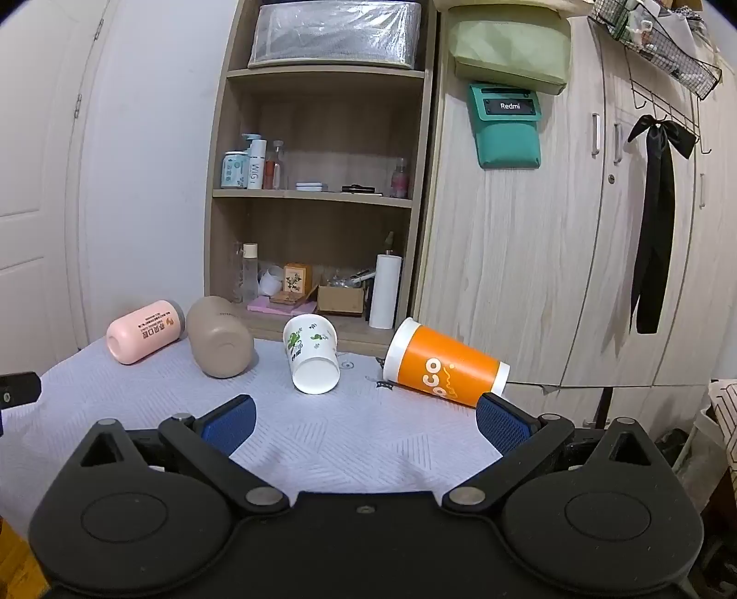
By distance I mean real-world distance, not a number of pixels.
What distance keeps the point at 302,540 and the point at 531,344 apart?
760 millimetres

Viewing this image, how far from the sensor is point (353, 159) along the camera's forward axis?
922 millimetres

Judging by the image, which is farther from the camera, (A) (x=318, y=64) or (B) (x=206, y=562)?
(A) (x=318, y=64)

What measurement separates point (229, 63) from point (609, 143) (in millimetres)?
893

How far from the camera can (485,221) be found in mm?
632

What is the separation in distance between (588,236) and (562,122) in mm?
255

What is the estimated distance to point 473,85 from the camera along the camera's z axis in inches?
20.36

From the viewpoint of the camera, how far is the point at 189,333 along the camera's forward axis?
0.389 m

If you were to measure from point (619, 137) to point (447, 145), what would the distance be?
1.395ft

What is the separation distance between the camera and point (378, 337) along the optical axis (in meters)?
0.801

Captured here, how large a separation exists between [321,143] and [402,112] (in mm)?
255

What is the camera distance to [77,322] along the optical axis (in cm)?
111.1

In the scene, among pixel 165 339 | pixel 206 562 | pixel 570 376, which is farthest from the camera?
pixel 570 376

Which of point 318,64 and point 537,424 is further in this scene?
point 318,64

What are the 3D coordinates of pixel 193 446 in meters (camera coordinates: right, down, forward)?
(-0.041, 0.030, 0.069)

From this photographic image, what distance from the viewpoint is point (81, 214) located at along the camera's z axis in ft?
3.378

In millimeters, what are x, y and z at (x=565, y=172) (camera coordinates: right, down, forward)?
(417, -306, 582)

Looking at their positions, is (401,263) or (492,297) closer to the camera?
(492,297)

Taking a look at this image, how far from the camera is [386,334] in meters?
0.818

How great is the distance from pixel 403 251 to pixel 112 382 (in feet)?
2.147

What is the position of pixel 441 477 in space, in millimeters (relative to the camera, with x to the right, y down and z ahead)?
(65, 137, 269)

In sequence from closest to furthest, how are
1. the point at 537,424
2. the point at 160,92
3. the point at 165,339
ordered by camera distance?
the point at 537,424 < the point at 165,339 < the point at 160,92

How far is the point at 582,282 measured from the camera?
65.0cm
